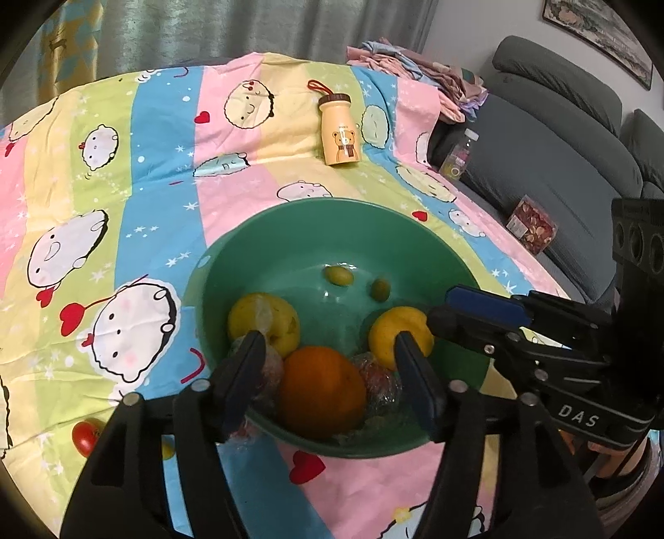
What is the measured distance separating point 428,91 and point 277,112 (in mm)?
407

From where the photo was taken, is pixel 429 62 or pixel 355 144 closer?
pixel 355 144

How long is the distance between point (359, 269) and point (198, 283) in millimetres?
164

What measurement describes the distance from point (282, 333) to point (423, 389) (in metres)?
0.111

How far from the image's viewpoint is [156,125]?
291 millimetres

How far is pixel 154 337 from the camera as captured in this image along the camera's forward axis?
0.585 ft

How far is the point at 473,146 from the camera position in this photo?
0.567 metres

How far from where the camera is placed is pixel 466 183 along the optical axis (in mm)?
650

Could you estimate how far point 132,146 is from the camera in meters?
0.285

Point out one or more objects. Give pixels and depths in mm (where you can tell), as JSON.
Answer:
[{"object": "green bowl", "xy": [415, 232], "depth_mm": 227}, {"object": "grey sofa", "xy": [560, 166]}, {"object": "yellow bear bottle", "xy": [338, 131], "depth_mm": 410}, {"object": "red tomato", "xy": [85, 435]}, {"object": "packet", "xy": [533, 226], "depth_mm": 466}]

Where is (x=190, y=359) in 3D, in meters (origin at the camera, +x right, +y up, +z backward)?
(-0.117, -0.072, -0.176)

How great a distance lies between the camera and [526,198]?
47.0cm

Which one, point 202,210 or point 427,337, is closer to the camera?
point 427,337

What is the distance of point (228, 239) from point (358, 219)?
0.123m

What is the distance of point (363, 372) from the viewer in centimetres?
17.8

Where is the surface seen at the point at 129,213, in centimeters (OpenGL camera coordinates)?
(-29.1, 8.3, -27.2)

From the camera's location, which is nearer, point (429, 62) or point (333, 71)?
point (333, 71)

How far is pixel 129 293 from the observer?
0.646ft
